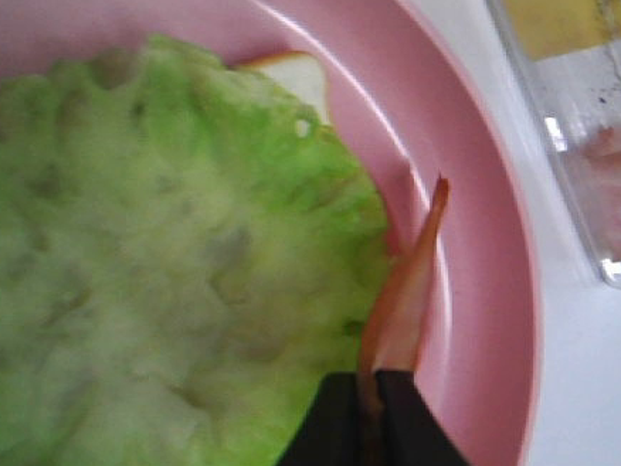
The estimated depth of point (x=345, y=46) from the camera is 7.3 in.
Of point (x=78, y=309) and point (x=314, y=217), the camera is closer to point (x=78, y=309).
The distance between the lens and point (x=414, y=150) is 7.9 in.
In the depth comparison of point (x=401, y=162) and point (x=180, y=298), the closer one is point (x=180, y=298).
Point (x=10, y=122) lies at roughly 5.4 in from the camera.
